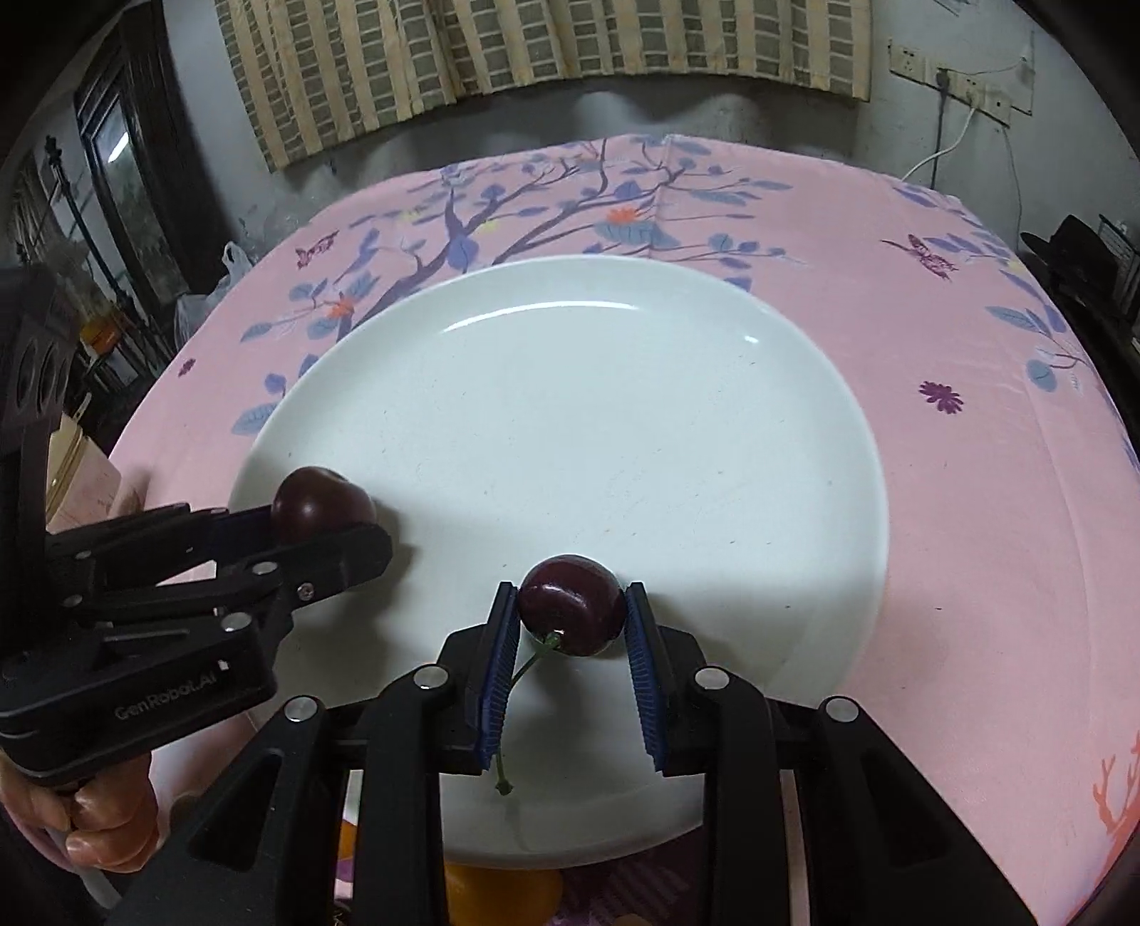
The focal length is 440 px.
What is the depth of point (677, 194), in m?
0.306
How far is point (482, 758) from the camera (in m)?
0.062
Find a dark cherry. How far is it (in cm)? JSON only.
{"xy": [571, 596], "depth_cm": 11.2}
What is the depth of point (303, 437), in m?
0.186
